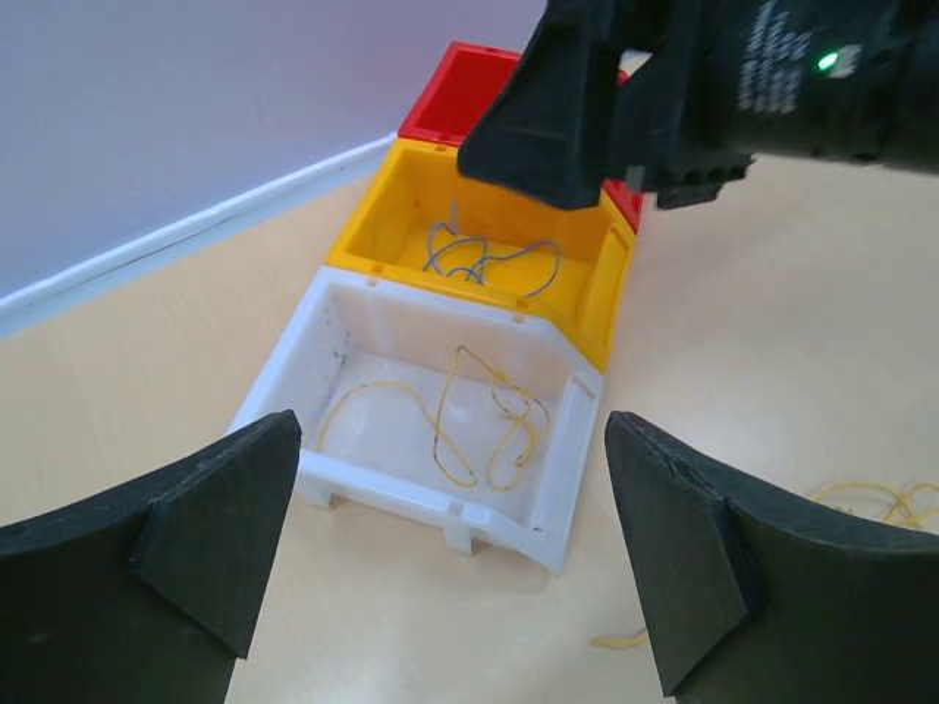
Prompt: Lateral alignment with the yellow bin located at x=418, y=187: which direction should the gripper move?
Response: Left

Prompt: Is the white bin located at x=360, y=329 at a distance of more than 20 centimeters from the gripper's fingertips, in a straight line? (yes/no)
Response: Yes

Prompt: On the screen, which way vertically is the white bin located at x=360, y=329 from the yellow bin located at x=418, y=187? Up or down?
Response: Down

